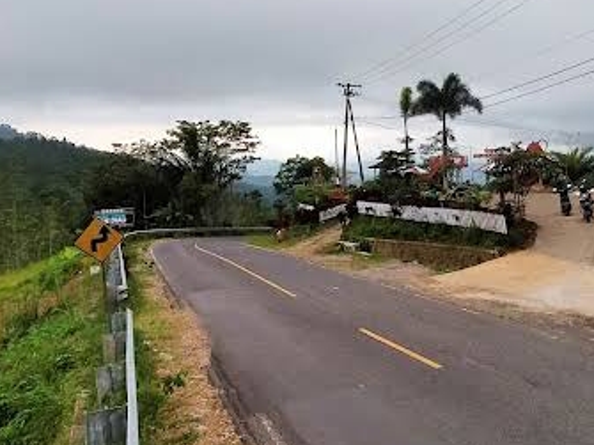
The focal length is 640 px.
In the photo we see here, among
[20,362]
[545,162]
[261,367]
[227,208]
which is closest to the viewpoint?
[261,367]

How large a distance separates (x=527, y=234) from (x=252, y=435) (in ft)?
53.9

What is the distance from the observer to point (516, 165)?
22.8 m

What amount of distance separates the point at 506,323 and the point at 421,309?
2.51 metres

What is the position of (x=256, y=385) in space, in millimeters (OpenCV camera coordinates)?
(-561, 2379, 9650)

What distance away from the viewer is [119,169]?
6555 centimetres

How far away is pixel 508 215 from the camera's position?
21932 millimetres

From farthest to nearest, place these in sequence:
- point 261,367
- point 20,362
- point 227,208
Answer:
1. point 227,208
2. point 20,362
3. point 261,367

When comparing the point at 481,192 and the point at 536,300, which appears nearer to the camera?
the point at 536,300

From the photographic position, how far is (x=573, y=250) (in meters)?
19.1

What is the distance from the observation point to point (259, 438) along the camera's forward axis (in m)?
7.58

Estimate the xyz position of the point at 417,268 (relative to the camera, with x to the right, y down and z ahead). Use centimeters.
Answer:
(431, 162, 2242)

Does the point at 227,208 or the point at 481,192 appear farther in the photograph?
the point at 227,208

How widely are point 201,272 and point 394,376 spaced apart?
16.7 metres

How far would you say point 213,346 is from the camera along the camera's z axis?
1241 cm

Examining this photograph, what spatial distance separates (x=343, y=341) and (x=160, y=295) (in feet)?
30.9

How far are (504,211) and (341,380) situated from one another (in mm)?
14395

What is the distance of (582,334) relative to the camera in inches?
437

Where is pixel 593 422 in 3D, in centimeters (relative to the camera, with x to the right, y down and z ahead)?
(333, 225, 699)

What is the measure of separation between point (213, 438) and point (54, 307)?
14757mm

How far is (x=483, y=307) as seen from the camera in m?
14.2

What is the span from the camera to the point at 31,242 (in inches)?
2487
